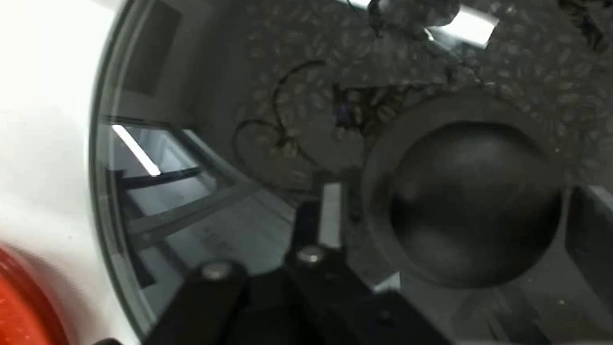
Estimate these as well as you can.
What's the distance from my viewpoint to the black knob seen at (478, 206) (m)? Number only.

0.155

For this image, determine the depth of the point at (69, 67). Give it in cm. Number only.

31.0

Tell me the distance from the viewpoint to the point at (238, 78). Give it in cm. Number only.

27.4

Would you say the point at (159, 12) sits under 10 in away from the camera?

Yes

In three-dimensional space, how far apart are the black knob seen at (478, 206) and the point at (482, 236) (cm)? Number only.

0.9

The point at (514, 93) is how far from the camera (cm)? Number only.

27.0

